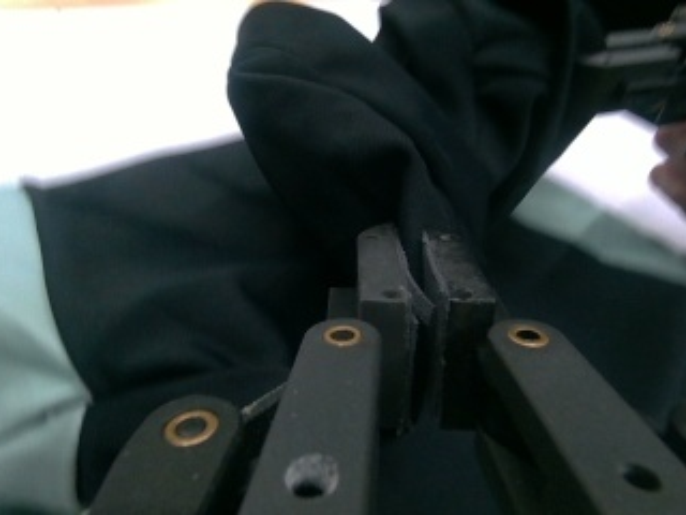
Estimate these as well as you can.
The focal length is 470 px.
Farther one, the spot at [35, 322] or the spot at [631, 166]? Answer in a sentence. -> When the spot at [35, 322] and the spot at [631, 166] are compared by camera distance, the farther is the spot at [631, 166].
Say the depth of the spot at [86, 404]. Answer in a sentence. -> From where the picture was taken, the spot at [86, 404] is about 11.8 cm away.
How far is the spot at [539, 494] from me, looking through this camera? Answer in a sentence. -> In this image, the depth of the spot at [539, 494] is roughly 6.0 cm.
